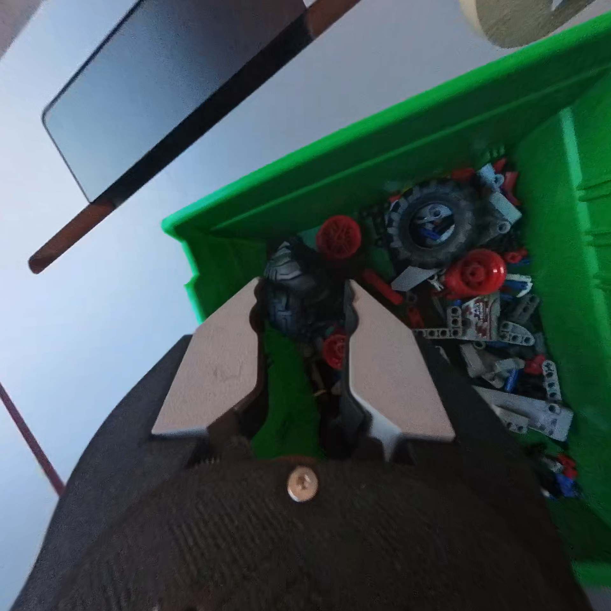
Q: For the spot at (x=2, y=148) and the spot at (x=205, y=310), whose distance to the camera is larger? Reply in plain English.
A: From the camera's viewpoint, the farther of the spot at (x=2, y=148) and the spot at (x=205, y=310) is the spot at (x=2, y=148).
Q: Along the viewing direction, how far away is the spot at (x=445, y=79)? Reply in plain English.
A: Seen from the camera, the spot at (x=445, y=79) lies at a depth of 176 mm.
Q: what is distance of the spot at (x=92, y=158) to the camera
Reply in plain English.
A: The picture puts the spot at (x=92, y=158) at a depth of 247 mm.
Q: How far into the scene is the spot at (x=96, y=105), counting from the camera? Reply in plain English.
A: The spot at (x=96, y=105) appears at a camera distance of 236 mm.
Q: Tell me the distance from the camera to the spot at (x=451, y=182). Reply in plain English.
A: The camera sees the spot at (x=451, y=182) at a depth of 154 mm.
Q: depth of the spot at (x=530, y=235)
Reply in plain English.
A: The spot at (x=530, y=235) has a depth from the camera of 169 mm.
